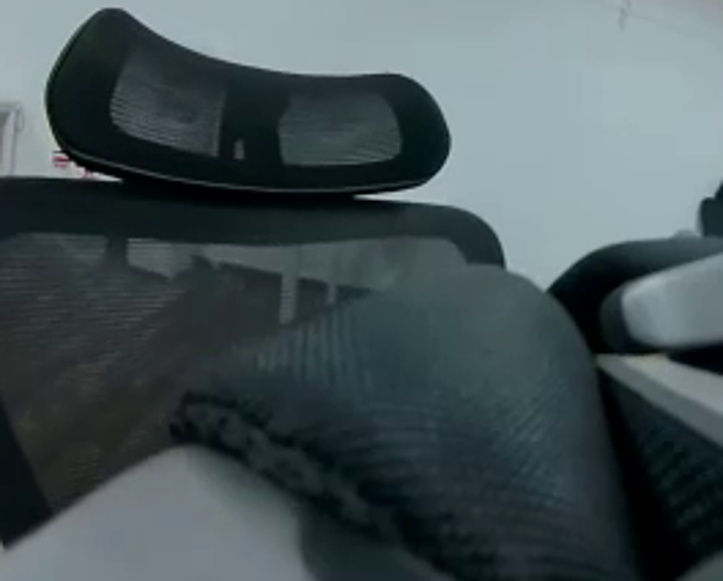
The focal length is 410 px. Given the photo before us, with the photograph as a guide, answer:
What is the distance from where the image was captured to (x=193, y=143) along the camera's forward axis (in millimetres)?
352

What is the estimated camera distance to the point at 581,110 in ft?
6.797

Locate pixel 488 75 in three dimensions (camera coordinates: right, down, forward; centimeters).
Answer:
(67.0, -123.4, 211.6)

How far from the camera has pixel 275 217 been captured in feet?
1.303

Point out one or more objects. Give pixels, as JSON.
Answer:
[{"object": "mesh strap", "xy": [486, 497]}]

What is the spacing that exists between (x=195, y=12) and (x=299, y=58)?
0.772 m

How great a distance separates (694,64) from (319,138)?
2849mm

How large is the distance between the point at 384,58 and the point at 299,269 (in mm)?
2204

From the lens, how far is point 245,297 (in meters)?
0.394

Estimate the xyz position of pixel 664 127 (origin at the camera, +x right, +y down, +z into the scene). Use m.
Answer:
(1.871, -0.969, 1.990)

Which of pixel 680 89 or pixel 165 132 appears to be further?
pixel 680 89

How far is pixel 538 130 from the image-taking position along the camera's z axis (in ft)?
7.104

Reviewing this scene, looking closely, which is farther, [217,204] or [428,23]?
[428,23]

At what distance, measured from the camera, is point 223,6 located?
2292 millimetres

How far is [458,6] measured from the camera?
6.628 feet

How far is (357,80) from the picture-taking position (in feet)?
1.434

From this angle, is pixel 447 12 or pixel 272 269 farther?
pixel 447 12

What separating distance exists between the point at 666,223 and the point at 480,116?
1.468m
